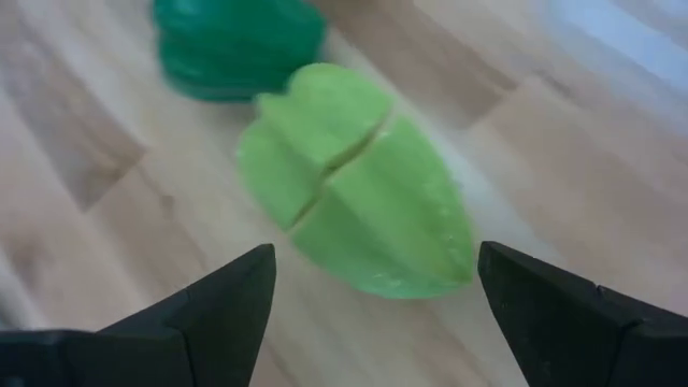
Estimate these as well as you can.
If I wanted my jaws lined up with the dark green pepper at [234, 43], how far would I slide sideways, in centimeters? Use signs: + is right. -5
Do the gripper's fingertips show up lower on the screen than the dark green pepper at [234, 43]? Yes.
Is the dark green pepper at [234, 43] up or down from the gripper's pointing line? up
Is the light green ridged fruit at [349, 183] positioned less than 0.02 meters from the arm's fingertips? No.
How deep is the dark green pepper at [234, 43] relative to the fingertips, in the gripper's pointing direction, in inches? 1
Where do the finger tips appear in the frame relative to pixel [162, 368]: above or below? Above.
